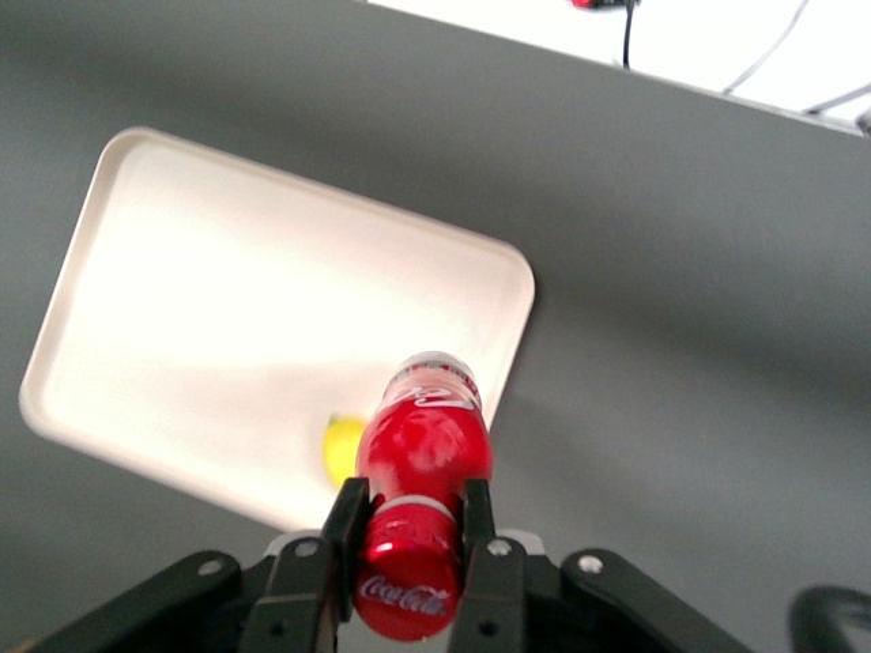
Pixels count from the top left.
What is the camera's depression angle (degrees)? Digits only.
85
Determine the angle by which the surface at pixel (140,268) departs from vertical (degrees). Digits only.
90
